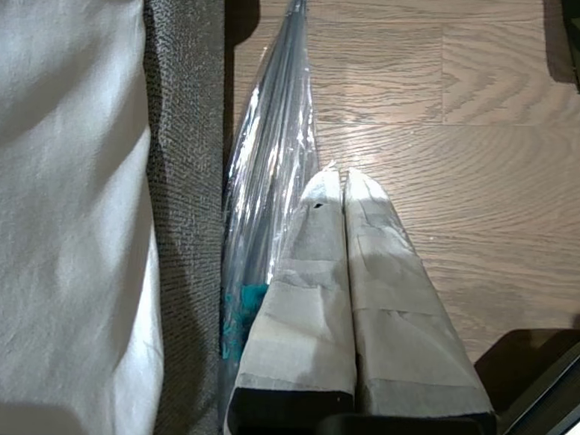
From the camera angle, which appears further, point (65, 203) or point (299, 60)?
point (299, 60)

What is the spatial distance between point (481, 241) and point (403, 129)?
16.5cm

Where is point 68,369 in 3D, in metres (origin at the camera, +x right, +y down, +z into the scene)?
(-0.091, 0.062, 0.202)

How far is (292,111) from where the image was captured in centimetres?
58.1

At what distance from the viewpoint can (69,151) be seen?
0.20m

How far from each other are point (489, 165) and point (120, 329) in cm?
49.2

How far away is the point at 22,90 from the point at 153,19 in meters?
0.15

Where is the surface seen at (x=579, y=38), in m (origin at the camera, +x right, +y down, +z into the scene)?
(0.340, -0.210, 0.565)

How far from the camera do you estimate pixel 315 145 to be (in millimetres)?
595

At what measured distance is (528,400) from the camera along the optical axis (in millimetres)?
533

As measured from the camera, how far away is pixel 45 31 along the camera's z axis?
0.612 feet

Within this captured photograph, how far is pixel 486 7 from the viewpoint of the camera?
599 millimetres

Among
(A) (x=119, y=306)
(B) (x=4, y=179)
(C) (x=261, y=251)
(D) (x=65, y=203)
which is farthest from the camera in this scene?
(C) (x=261, y=251)

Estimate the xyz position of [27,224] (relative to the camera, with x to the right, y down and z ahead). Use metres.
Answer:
(-0.094, 0.003, 0.177)

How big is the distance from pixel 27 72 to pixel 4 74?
1.1 cm

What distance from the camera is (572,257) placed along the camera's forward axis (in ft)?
1.90

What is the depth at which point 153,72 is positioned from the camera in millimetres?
296

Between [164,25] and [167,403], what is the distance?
0.24 m

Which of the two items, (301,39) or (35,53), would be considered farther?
(301,39)

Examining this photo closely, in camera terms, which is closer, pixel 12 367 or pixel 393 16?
pixel 12 367

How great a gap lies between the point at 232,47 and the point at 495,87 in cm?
32.7

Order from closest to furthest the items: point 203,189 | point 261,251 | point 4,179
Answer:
point 4,179, point 203,189, point 261,251

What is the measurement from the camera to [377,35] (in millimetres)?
606
